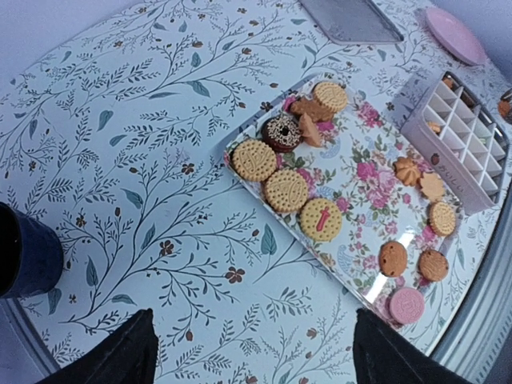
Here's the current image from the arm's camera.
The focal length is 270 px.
Input: Taking the point where the gripper's fingers meet when closed as the origin, give the x, y, z location of the dark blue cup in centimeters along the camera axes, x right, y down, z forward.
Output: (-19.7, 0.6, 8.6)
Input: Suppose the fingertips of the gripper sit at the origin. Along the camera axes, x right, y down, z forward, where is the orange cookie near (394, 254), in centimeters?
Output: (16.4, 2.5, 19.3)
